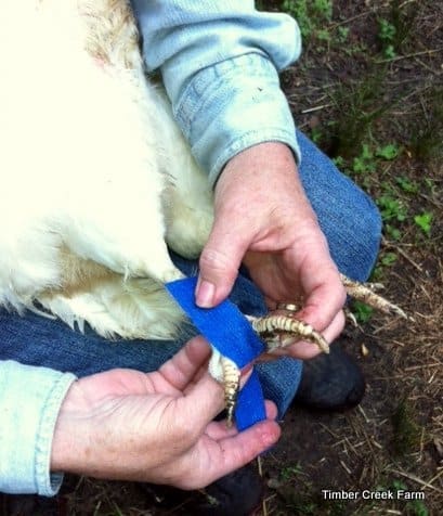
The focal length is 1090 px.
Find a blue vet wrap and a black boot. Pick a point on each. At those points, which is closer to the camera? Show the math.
Blue vet wrap: pixel (227, 344), depth ~ 81.6 cm
Black boot: pixel (330, 382), depth ~ 118.3 cm
Comparison: 81.6 < 118.3
Closer to the camera: blue vet wrap
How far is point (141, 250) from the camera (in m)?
0.86
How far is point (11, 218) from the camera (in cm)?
85.2
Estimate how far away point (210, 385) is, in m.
0.82
